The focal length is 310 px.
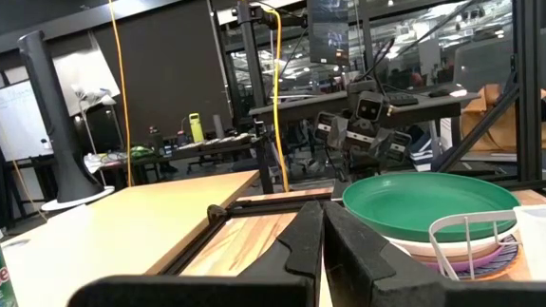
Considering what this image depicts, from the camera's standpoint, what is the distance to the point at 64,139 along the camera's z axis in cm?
195.6

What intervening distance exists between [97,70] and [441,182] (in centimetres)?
462.2

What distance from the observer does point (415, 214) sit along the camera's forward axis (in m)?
0.529

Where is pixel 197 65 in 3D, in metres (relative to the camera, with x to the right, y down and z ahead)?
(-0.839, -0.977, 3.460)

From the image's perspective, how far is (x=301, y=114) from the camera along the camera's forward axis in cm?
117.8

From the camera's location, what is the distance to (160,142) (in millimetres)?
2459

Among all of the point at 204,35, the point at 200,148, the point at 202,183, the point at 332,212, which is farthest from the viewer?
the point at 204,35

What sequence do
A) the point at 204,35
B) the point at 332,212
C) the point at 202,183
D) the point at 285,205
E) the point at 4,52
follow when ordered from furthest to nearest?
the point at 4,52, the point at 204,35, the point at 202,183, the point at 285,205, the point at 332,212

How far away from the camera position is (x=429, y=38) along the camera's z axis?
347.2cm

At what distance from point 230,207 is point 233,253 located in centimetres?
25.6

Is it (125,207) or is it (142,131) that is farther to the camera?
(142,131)

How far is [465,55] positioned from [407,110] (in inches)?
50.68

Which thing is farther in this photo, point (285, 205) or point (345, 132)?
point (285, 205)

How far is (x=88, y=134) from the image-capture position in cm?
433.9

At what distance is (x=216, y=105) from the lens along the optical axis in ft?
11.423

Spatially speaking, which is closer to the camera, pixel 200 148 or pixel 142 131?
pixel 200 148

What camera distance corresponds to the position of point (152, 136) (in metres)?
2.443

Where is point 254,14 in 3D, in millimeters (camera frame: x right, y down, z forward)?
(-72, -529, 1189)

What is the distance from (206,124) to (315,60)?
5.592 ft

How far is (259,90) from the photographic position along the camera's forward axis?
1210 millimetres

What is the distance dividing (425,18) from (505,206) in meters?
3.691

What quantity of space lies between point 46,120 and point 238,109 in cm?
191.7

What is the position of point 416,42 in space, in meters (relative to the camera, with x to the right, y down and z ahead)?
(1.659, -1.284, 3.507)
